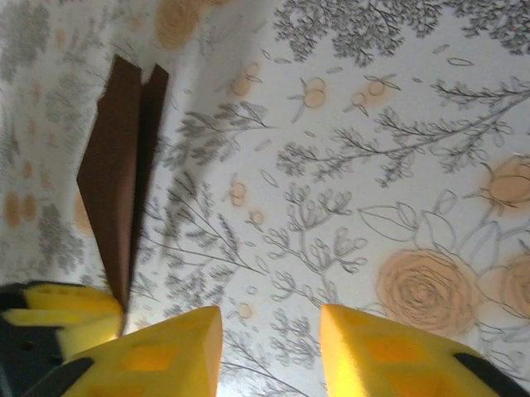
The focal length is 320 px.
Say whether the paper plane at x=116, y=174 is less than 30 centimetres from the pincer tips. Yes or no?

yes

